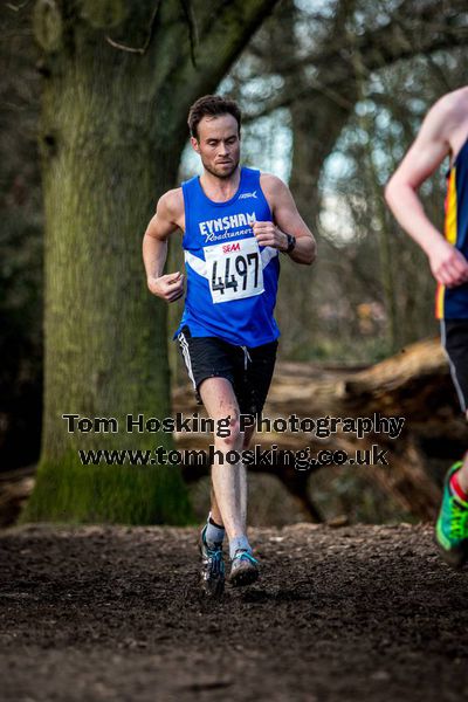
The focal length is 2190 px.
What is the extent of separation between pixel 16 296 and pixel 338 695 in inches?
842

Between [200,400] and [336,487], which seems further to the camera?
[336,487]

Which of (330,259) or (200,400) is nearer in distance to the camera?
(200,400)

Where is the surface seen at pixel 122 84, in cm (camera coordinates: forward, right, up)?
(1687, -86, 205)

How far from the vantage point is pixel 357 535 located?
1482 centimetres

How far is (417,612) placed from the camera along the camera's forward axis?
903cm

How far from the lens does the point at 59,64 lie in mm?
17219

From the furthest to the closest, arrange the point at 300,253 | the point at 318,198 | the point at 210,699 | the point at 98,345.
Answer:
the point at 318,198 > the point at 98,345 > the point at 300,253 > the point at 210,699

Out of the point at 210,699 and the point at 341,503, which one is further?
the point at 341,503

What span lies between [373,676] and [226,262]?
166 inches

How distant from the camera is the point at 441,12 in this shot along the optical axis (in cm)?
2539

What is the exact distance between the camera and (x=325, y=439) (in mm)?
20687

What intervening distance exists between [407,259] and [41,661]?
18.8 meters

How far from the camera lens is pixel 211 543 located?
1062 centimetres

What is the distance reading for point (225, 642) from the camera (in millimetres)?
7867

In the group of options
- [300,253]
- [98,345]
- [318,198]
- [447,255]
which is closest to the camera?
[447,255]

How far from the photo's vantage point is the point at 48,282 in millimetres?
17469

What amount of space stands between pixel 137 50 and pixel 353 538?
412 cm

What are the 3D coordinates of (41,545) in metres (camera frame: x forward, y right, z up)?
(14.99, -1.32, -1.33)

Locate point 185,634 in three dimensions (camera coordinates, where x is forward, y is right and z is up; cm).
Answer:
(835, -19, -108)

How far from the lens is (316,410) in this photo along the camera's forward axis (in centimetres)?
2020

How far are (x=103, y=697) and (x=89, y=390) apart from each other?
35.7ft

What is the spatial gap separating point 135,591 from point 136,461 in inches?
232
